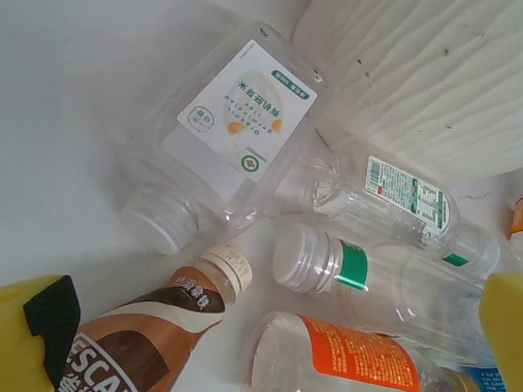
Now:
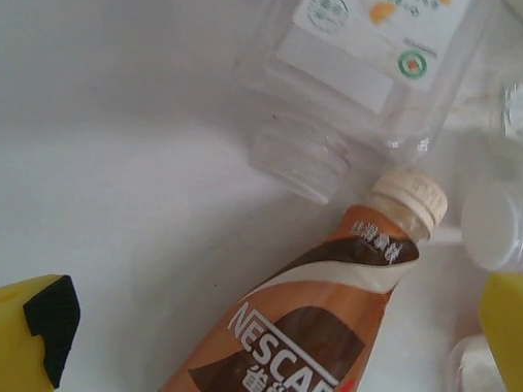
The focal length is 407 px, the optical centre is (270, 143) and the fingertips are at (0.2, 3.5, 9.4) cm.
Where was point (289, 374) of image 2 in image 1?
[99, 380]
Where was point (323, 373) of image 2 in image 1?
[128, 383]
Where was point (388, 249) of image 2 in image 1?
[200, 298]
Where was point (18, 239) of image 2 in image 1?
out of view
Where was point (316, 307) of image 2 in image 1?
[135, 332]
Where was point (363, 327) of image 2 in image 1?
[171, 355]
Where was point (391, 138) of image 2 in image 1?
[229, 209]
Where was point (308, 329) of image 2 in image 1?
[125, 347]
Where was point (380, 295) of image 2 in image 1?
[189, 333]
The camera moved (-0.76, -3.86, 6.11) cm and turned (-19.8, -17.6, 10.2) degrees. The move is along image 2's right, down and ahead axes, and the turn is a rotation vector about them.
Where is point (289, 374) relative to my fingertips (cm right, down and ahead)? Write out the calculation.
Match in image 1: (99, 380)
Lens distortion: small
With the camera's turn undone = (99, 380) rotated by (19.8, 17.6, -10.2) degrees = (270, 221)
Shift in y = 221 - 374 = -153 px
Pixels from centre = 221 - 143 = 78 px
Depth = (focal length * move down - pixels from centre * move ahead) / shift = (407 * (-3.86) - 78 * 6.11) / (-153) = (-1571.02 - 476.58) / (-153) = -2047.6 / (-153) = 13.4 cm
Right of the camera = (x - centre x) * depth / focal length = (289 - 270) * 13.4 / 407 = 0.6 cm
Down from the camera = (y - centre y) * depth / focal length = (374 - 143) * 13.4 / 407 = 7.6 cm
Offset = (right, down, depth) - fingertips = (0.6, 7.6, 13.4) - (0.2, 3.5, 9.4) = (0.4, 4.1, 4.0) cm
Would closing now pinch that exact spot? no
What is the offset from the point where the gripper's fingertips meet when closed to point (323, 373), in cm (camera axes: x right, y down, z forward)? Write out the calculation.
Match in image 1: (128, 383)
Lens distortion: small
With the camera's turn undone = (128, 383) rotated by (19.8, 17.6, -10.2) degrees = (294, 221)
Shift in y = 221 - 373 = -152 px
Pixels from centre = 221 - 143 = 78 px
Depth = (focal length * move down - pixels from centre * move ahead) / shift = (407 * (-3.86) - 78 * 6.11) / (-152) = (-1571.02 - 476.58) / (-152) = -2047.6 / (-152) = 13.5 cm
Right of the camera = (x - centre x) * depth / focal length = (323 - 270) * 13.5 / 407 = 1.8 cm
Down from the camera = (y - centre y) * depth / focal length = (373 - 143) * 13.5 / 407 = 7.6 cm
Offset = (right, down, depth) - fingertips = (1.8, 7.6, 13.5) - (0.2, 3.5, 9.4) = (1.6, 4.1, 4.1) cm
Would closing now pinch that exact spot? no
